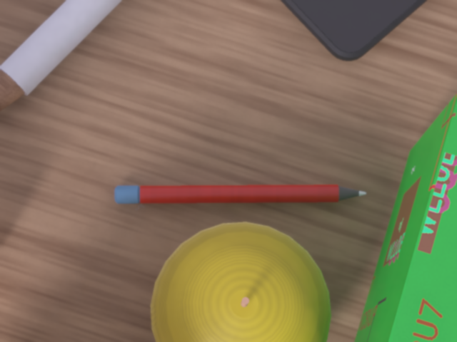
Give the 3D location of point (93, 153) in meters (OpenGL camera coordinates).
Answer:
(-0.059, 0.008, -0.475)

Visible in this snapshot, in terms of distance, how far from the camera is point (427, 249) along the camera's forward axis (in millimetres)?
374

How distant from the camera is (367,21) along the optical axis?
19.04 inches

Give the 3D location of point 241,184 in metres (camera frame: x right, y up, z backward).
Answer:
(0.006, -0.006, -0.474)

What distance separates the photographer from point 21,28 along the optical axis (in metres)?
0.486

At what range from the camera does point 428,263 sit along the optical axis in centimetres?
37.3

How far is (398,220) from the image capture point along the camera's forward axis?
441 mm

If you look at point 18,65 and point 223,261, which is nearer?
point 223,261

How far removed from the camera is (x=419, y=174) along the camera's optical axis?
0.424m

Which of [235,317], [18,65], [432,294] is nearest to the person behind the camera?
[432,294]

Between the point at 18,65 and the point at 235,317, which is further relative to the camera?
the point at 18,65

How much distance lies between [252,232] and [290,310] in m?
0.034

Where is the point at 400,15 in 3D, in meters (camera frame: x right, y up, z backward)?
(0.076, 0.069, -0.485)

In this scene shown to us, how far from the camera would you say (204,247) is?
0.412 metres

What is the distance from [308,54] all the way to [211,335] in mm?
150

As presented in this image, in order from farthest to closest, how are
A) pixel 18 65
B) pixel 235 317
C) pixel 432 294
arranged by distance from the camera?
pixel 18 65
pixel 235 317
pixel 432 294

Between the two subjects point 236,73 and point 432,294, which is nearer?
point 432,294

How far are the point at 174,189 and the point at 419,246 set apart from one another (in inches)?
5.02

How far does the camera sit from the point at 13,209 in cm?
46.9

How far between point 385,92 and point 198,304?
14.4 cm

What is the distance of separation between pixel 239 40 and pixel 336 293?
120mm

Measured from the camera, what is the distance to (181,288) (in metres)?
0.406

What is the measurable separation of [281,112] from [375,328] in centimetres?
11.7
